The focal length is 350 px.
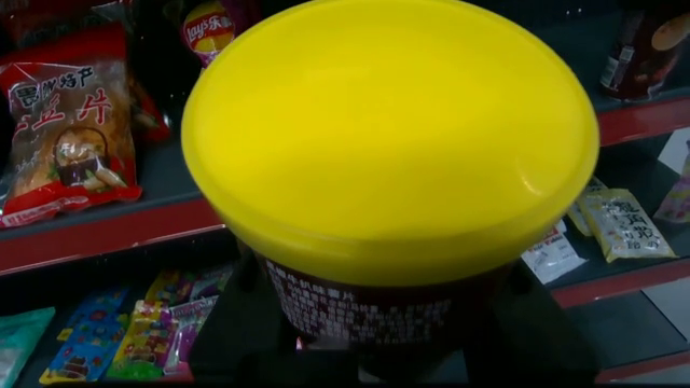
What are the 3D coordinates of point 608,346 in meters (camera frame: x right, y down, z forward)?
(0.724, 0.409, 0.955)

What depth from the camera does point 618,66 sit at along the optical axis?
1.356 ft

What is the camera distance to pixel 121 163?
1.358 feet

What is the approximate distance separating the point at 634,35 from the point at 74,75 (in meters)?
0.681

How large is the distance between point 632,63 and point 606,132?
89 mm

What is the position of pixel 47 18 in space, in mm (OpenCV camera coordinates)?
(-428, -257, 499)

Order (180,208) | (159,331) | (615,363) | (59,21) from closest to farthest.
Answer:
(180,208) < (59,21) < (159,331) < (615,363)

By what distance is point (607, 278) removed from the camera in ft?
2.274

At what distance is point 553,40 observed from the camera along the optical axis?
1.855 feet

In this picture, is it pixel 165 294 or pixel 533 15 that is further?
pixel 165 294

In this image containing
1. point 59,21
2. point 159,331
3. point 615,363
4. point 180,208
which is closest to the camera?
point 180,208

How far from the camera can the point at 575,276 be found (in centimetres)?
70.2

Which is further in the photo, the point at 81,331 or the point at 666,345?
the point at 666,345

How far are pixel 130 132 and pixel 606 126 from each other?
0.585m

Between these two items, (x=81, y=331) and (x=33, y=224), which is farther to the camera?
(x=81, y=331)

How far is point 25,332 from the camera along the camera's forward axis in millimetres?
780

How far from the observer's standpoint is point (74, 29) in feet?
1.618

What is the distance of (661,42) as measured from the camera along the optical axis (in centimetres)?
38.8

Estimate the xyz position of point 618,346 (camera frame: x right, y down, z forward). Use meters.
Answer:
(0.749, 0.408, 0.953)

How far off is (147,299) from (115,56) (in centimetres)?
53.3

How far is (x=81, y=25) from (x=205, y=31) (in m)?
0.183

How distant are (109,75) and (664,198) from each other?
111.8 centimetres

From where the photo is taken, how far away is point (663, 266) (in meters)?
0.697
